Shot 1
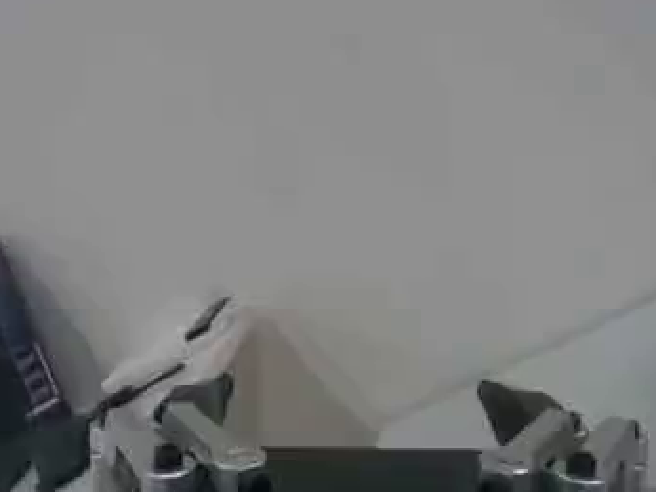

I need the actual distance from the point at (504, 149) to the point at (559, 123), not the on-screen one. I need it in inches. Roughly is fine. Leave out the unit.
2
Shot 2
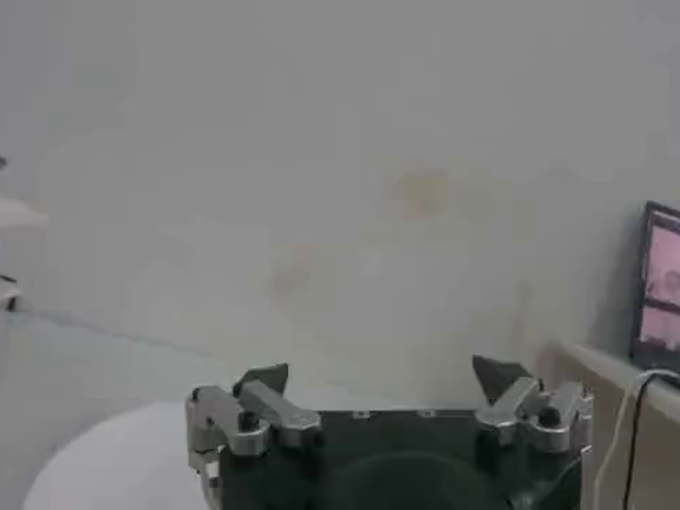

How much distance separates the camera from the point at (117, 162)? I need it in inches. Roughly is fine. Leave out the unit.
25
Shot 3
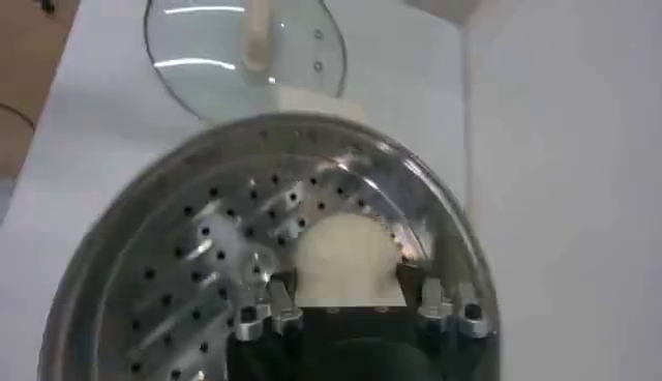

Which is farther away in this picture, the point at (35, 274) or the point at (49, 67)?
point at (49, 67)
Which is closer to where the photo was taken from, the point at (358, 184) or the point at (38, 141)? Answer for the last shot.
point at (358, 184)
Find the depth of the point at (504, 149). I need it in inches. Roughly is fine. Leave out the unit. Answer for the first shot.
26
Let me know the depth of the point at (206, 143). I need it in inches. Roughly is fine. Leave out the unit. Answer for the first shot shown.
28
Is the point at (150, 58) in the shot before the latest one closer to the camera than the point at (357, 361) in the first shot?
Yes
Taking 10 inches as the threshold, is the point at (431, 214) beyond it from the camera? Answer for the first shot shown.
Yes
